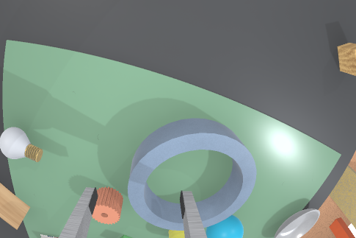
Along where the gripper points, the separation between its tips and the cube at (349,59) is 2.0 centimeters.
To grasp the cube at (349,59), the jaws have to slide right.
